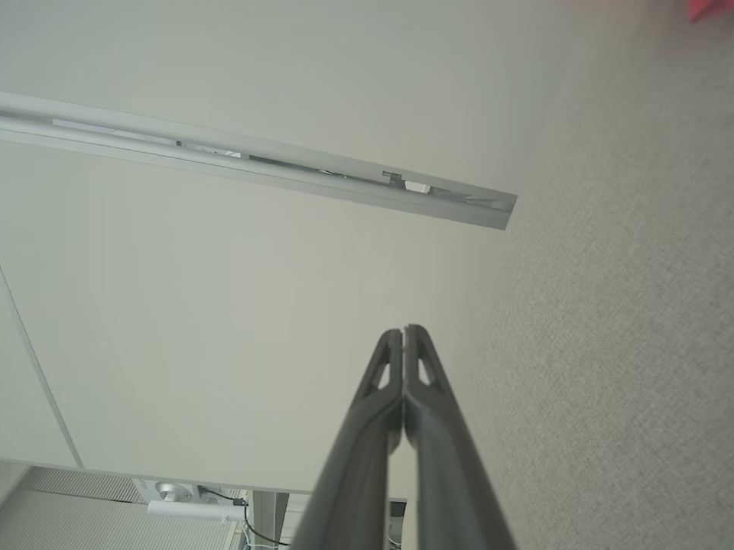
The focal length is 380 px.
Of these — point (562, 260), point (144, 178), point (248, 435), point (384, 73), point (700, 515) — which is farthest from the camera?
point (248, 435)

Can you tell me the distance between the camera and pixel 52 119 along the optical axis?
2.240 feet

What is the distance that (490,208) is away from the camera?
0.690 metres

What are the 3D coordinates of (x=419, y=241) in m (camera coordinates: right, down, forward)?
(0.101, -0.063, 0.726)

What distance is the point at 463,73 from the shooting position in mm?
600

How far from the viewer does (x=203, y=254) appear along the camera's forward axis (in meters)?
0.774

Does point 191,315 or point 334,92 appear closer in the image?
point 334,92

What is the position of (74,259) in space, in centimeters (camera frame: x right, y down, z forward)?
(-58.5, -3.0, 80.4)

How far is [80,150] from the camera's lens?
2.319ft

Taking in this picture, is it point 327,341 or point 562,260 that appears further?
point 327,341

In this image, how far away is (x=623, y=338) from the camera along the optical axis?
0.682 ft

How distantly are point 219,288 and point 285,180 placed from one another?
271 mm

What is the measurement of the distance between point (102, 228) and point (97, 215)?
25mm

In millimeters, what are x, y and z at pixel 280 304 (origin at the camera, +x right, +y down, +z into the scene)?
(-181, 63, 811)

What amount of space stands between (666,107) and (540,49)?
1.427 ft

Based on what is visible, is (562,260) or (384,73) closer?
(562,260)

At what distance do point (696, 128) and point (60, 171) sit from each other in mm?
909

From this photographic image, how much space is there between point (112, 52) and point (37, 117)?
18.0cm

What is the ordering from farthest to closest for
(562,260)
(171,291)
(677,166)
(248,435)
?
(248,435), (171,291), (562,260), (677,166)

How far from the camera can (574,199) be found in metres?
0.310

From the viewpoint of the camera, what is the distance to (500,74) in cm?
59.3

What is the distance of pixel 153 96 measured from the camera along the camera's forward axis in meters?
0.663

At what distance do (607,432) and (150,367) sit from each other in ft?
3.168
